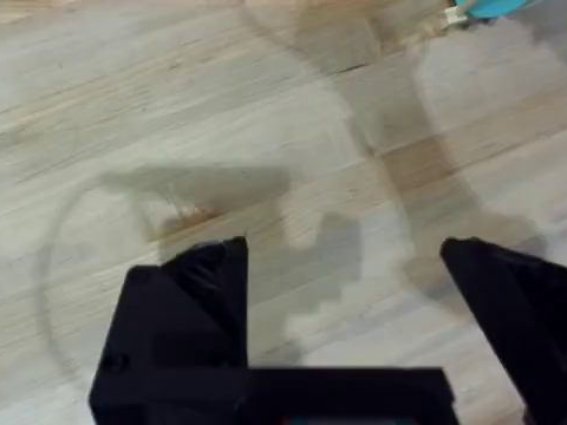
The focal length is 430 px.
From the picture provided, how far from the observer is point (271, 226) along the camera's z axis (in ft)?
1.363

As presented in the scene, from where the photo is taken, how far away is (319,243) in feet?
1.398

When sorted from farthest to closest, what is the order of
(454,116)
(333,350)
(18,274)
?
(454,116) → (333,350) → (18,274)

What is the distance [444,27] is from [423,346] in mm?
323

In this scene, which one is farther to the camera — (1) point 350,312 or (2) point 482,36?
(2) point 482,36

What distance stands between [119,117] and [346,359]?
319 millimetres

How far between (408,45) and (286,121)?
15.0 centimetres

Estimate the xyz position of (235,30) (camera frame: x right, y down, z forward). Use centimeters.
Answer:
(-4.6, -17.5, 41.1)

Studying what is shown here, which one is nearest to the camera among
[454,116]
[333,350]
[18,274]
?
[18,274]

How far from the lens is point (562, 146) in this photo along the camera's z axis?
0.488 m

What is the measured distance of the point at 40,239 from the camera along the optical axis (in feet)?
1.208

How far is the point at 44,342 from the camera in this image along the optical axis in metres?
0.367

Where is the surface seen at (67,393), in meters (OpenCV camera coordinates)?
(-0.194, 0.163, 0.371)

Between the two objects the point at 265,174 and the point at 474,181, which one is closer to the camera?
the point at 265,174

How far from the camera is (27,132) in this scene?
1.206 ft

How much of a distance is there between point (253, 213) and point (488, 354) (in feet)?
0.943

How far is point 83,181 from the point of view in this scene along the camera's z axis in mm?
377

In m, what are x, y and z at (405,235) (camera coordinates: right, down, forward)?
(0.123, 0.023, 0.446)

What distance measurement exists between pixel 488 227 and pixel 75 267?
41.2 centimetres

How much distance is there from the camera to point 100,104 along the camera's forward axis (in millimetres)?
382

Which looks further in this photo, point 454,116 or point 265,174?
point 454,116

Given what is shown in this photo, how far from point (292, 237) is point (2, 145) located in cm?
27.6

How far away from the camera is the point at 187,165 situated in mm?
399
